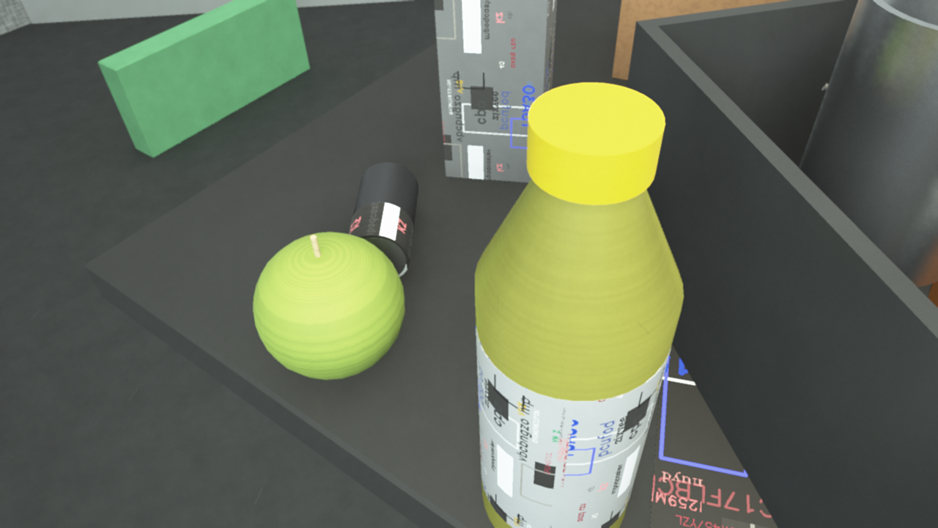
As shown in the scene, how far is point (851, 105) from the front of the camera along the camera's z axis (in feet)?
0.758

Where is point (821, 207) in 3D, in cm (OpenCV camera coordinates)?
(10.5, -1.7, 20.1)

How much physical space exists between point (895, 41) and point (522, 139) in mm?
207

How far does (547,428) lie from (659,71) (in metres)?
0.166

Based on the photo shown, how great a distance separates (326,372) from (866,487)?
197mm

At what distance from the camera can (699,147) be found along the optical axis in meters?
0.260

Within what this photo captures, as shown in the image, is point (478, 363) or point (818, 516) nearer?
point (478, 363)

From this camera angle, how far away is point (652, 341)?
0.555 feet

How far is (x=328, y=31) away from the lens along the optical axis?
94.51 inches

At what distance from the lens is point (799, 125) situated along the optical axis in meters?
0.348

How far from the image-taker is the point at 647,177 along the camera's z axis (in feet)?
0.491

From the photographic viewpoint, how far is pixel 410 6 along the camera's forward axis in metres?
2.531

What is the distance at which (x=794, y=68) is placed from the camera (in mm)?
322

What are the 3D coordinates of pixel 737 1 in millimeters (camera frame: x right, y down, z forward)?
(170, -166, 430)

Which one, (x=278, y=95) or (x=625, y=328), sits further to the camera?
(x=278, y=95)

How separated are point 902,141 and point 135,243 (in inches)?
14.47

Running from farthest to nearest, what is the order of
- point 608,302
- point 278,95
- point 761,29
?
point 278,95 > point 761,29 > point 608,302
